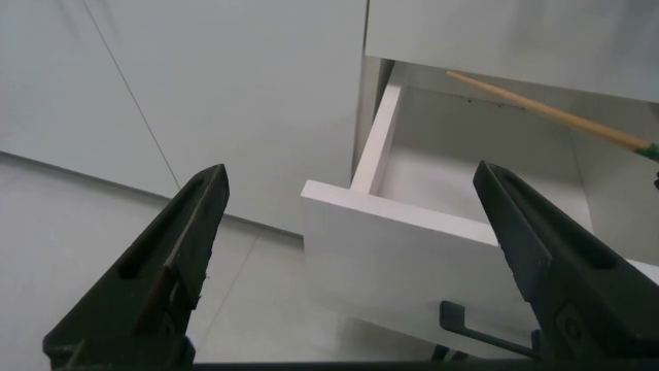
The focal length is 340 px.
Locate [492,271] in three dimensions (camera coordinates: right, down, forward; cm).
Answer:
(12.4, 6.2, 25.0)

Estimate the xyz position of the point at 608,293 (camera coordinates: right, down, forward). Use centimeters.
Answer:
(6.0, 2.2, 7.0)

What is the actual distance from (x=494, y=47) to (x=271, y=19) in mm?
241

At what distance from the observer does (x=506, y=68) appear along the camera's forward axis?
34.6cm

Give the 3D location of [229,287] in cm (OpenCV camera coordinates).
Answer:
(-22.0, 22.4, 76.5)

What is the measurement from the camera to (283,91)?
1.484ft

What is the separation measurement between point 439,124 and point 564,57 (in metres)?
0.246

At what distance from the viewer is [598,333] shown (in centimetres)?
6.9

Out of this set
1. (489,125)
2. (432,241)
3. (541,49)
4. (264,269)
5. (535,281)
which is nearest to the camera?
(535,281)

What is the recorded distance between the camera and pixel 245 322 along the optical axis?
0.717 m

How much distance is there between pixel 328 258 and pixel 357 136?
22.2 cm

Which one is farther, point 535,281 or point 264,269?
point 264,269

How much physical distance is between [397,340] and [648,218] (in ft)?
1.587

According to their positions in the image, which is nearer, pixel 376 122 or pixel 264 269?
pixel 376 122

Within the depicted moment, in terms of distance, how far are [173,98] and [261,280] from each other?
438 mm

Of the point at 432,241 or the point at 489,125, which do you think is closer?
the point at 432,241

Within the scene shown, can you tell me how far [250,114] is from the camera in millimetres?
503

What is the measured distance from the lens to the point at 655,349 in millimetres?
61

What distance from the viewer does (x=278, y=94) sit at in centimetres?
45.9

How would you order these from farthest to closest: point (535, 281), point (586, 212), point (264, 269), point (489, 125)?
1. point (264, 269)
2. point (489, 125)
3. point (586, 212)
4. point (535, 281)

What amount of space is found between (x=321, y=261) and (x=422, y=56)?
241mm

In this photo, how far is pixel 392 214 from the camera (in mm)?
245

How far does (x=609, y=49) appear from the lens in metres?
0.308
